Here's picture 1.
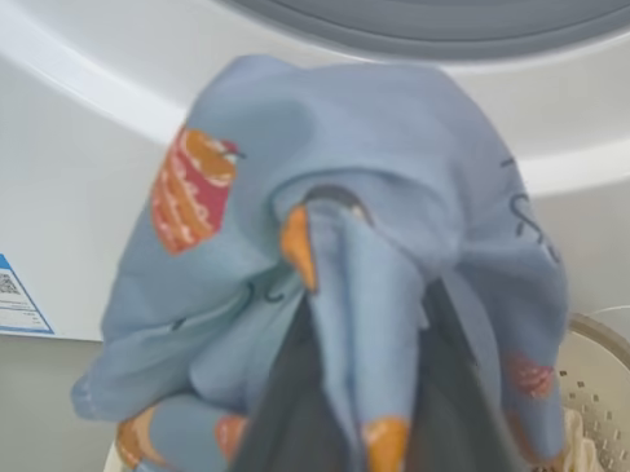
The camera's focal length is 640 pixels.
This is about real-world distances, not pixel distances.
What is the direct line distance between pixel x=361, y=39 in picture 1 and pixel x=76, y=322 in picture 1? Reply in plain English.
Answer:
Going straight from pixel x=361, y=39 in picture 1 to pixel x=76, y=322 in picture 1 covers 30.0 cm.
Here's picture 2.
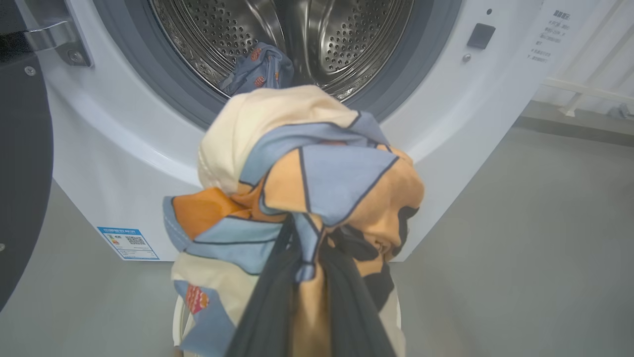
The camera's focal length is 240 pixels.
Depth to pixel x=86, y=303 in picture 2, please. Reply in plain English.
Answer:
Pixel x=86, y=303 in picture 2 has a depth from the camera of 39.5 cm.
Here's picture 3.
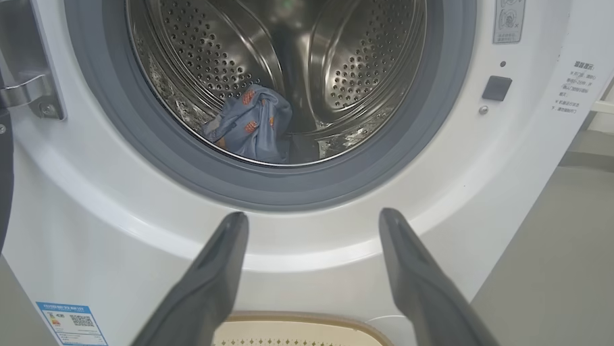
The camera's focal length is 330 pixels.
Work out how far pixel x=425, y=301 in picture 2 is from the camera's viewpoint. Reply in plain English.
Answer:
The range from the camera to pixel x=425, y=301 in picture 2 is 47.8 cm.
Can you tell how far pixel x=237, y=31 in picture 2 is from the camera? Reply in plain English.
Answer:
The camera sees pixel x=237, y=31 in picture 2 at a depth of 49.9 cm.
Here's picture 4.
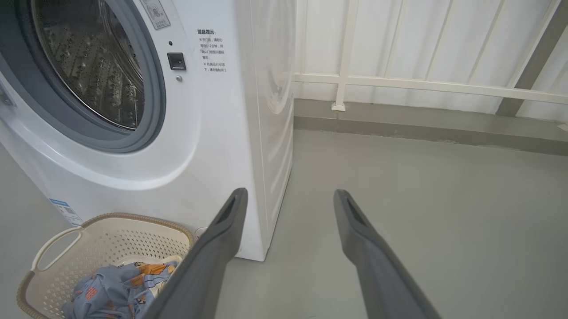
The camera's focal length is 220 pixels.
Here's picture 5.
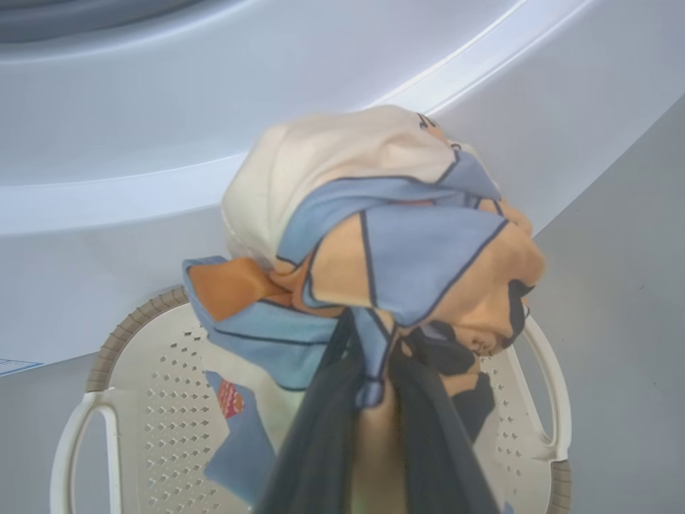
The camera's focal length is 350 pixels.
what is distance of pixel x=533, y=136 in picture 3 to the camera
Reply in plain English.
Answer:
Pixel x=533, y=136 in picture 3 lies at roughly 29.7 cm from the camera.
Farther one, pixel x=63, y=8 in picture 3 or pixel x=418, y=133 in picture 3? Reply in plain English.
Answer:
Of pixel x=63, y=8 in picture 3 and pixel x=418, y=133 in picture 3, the camera is farther from pixel x=418, y=133 in picture 3.
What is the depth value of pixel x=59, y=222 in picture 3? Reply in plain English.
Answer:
The range from the camera to pixel x=59, y=222 in picture 3 is 33.2 cm.
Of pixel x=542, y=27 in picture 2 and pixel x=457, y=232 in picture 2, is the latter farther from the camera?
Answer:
Yes
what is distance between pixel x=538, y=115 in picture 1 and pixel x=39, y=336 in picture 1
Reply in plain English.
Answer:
As the crow flies, pixel x=538, y=115 in picture 1 to pixel x=39, y=336 in picture 1 is 39.9 cm.
